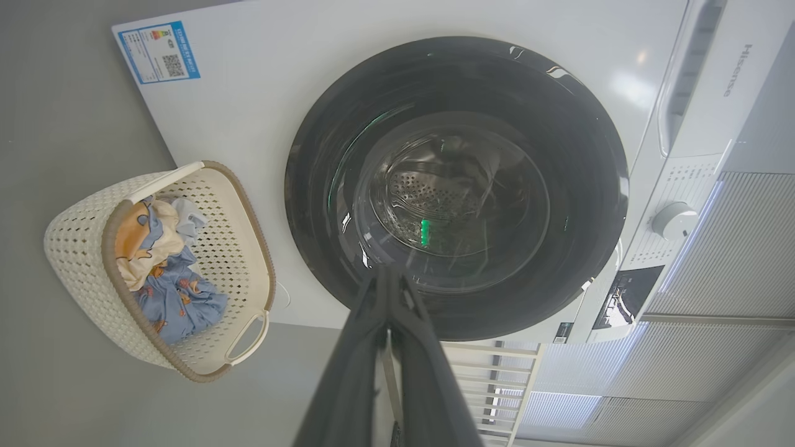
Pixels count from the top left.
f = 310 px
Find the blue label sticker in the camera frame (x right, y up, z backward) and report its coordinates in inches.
(-12.2, 8.8, -15.0)
